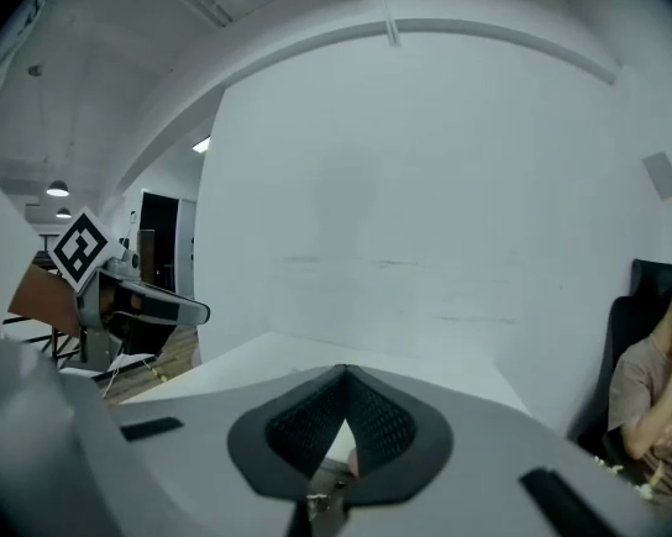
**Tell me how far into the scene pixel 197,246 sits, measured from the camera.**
92.1 cm

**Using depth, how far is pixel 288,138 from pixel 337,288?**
64.6 cm

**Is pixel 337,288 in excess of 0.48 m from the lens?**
Yes

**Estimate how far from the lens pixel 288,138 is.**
68.6 cm

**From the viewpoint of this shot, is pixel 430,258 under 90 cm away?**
Yes

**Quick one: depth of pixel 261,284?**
73.9 cm

